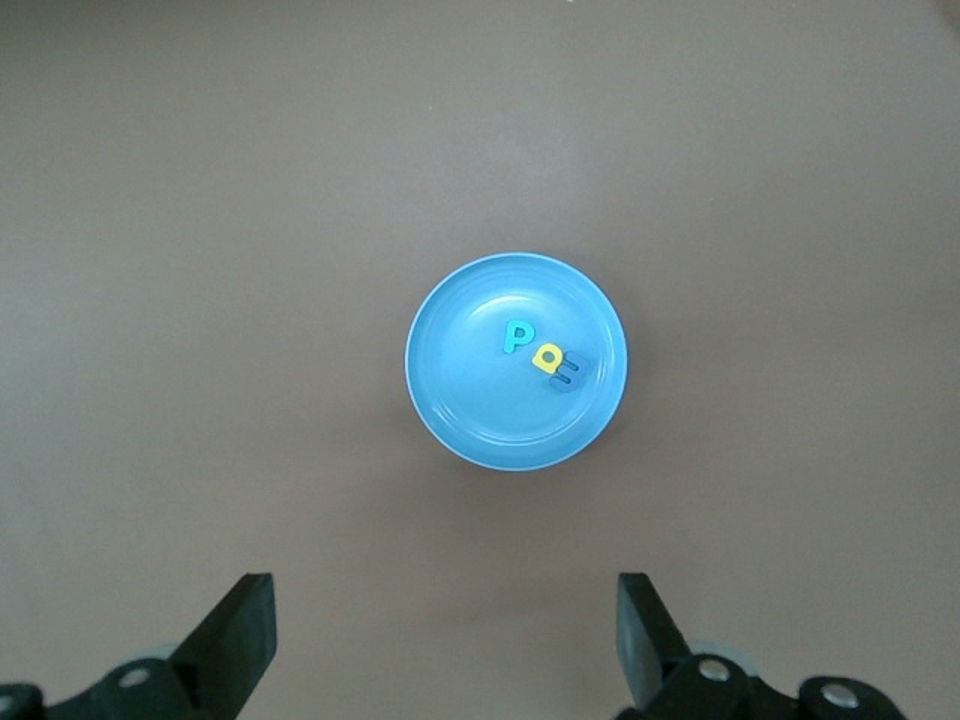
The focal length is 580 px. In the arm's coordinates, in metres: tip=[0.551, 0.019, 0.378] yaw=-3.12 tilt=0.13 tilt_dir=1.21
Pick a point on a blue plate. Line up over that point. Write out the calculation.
Blue plate: at (515, 344)
Spot straight below the gripper: (492, 349)
Error right in the picture ≈ 0.021 m
Error up in the picture ≈ 0.006 m
Picture right, in the arm's axes = (cos(yaw), sin(yaw)) = (cos(-3.12), sin(-3.12)) = (-1.000, -0.022)
Picture up, in the arm's axes = (-sin(yaw), cos(yaw)) = (0.022, -1.000)
Move = error right × picture right + error up × picture up = 0.021 × (-1.000, -0.022) + 0.006 × (0.022, -1.000) = (-0.021, -0.006) m
New position = tip + move = (0.551, 0.019) + (-0.021, -0.006) = (0.530, 0.013) m
Distance to move = √((-0.021)² + (-0.006)²) = 0.022 m
Lined up before the move (within 0.02 m)? 0.022 ≥ 0.02, so no
